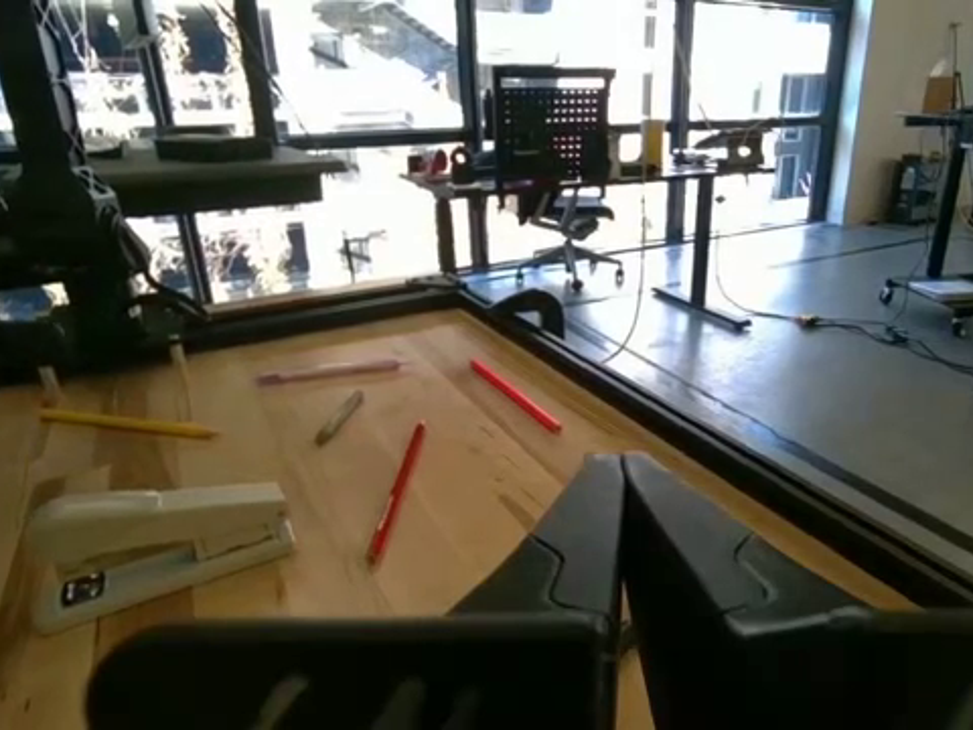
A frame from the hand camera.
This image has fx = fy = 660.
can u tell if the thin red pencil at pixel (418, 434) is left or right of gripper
Left
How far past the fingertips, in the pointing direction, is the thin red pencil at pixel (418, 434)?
35.9 centimetres
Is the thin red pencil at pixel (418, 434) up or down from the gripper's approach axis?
Down
